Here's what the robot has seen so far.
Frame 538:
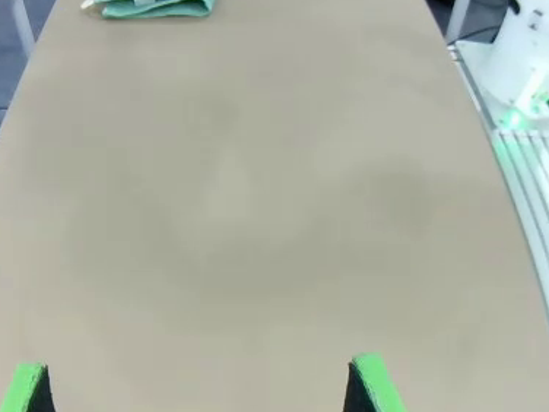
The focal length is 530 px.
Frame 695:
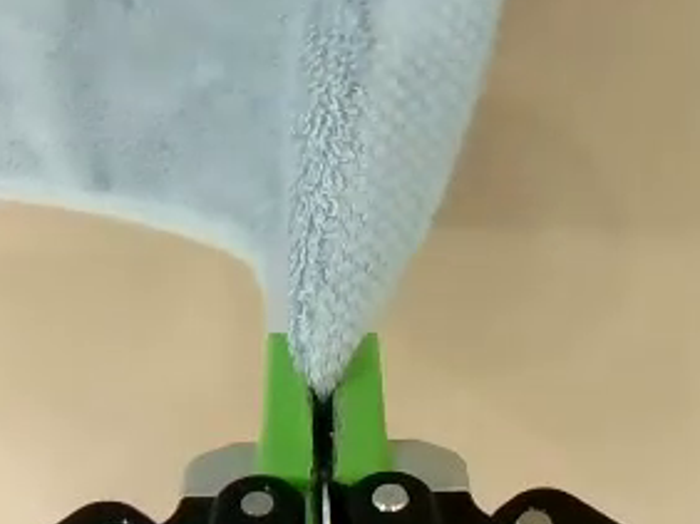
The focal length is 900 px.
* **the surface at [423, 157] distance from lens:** 138 mm
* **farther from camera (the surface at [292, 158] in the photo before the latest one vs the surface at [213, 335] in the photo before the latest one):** The surface at [292, 158] in the photo before the latest one
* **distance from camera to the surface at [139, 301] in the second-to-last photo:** 458 mm
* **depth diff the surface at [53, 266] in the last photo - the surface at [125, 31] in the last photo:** 42 mm
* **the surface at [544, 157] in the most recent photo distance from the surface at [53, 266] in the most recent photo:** 152 mm
